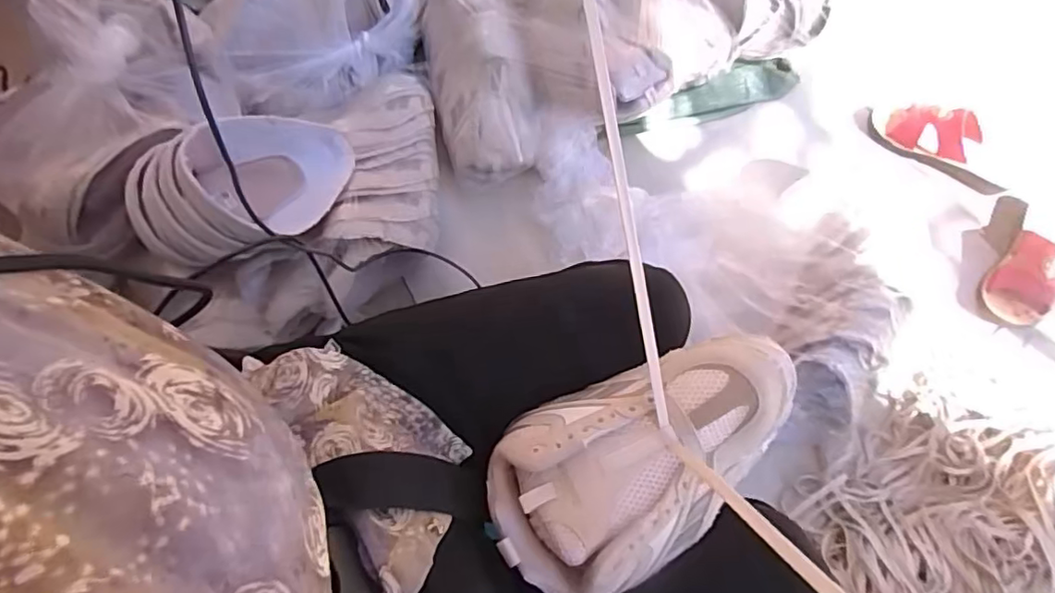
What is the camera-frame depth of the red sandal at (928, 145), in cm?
92.5
